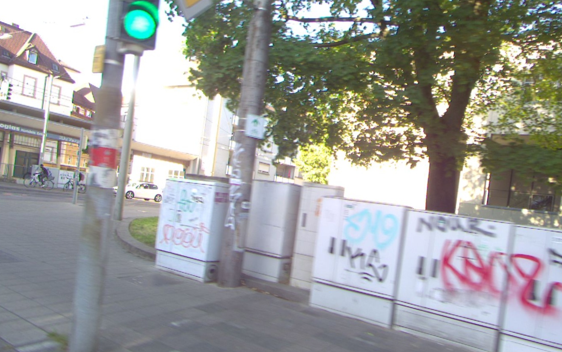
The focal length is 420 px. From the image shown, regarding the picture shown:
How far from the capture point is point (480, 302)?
160 inches

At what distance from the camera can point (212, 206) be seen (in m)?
6.22

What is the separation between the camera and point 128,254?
8.06 metres

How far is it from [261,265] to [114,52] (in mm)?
3840

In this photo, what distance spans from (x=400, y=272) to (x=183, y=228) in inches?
133

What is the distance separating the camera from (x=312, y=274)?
5.83 metres

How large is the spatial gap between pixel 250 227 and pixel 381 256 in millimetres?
2395

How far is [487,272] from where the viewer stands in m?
4.07

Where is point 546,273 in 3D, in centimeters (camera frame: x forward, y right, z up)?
(375, 258, -90)

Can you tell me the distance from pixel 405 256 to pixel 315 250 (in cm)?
153

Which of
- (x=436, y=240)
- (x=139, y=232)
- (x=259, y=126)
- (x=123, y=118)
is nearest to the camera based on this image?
(x=123, y=118)

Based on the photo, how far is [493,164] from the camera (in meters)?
6.96

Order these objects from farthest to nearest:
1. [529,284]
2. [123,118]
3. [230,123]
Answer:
1. [230,123]
2. [529,284]
3. [123,118]

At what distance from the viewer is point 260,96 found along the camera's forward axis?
6.08 m

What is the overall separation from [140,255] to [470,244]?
581 centimetres

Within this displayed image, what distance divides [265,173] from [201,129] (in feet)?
38.4

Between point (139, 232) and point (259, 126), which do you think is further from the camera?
point (139, 232)

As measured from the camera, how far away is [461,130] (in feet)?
26.3

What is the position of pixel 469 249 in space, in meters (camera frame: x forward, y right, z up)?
(4.20, 1.99, -0.74)

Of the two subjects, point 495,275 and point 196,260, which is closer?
point 495,275

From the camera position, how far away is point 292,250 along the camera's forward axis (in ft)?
20.8

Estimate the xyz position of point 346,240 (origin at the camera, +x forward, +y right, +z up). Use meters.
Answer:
(5.11, 0.82, -0.77)
